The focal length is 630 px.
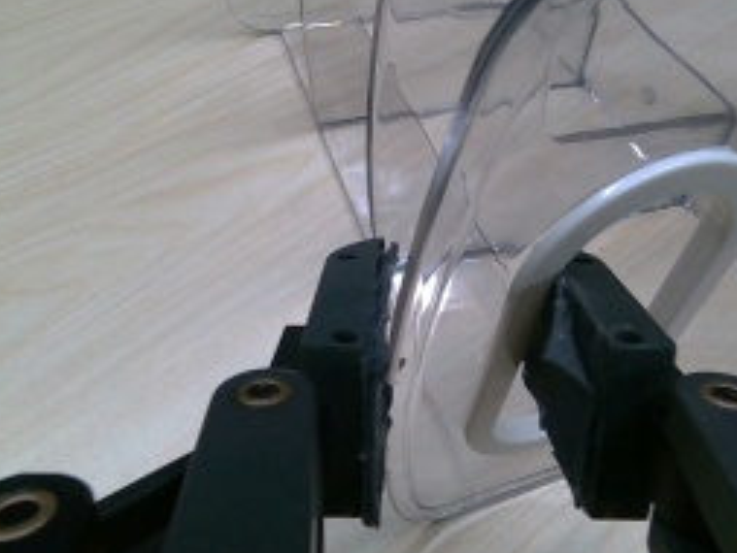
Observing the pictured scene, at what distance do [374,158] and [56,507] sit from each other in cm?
20.0

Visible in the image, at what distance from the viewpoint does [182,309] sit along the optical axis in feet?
0.68

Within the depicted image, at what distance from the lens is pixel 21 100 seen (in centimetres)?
27.7

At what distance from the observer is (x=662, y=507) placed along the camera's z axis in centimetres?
7.4

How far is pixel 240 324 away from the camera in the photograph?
0.20 metres

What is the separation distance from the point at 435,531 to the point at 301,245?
0.10 metres

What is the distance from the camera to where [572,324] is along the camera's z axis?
0.09m

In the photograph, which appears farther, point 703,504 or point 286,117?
point 286,117

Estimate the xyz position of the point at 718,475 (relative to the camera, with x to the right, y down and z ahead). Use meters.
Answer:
(0.034, 0.020, 0.060)

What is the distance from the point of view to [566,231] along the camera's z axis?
0.09 metres

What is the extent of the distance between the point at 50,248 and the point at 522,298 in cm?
18.2

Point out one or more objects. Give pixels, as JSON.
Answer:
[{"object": "clear rack", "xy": [607, 106]}]

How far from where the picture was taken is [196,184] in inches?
9.52

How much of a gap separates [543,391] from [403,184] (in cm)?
15.4

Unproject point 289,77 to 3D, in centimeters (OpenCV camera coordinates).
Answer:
(-3.5, -9.0, 28.5)

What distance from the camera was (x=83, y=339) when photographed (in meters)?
0.20

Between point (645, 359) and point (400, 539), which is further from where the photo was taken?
point (400, 539)

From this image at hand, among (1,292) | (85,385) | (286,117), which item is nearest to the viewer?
(85,385)
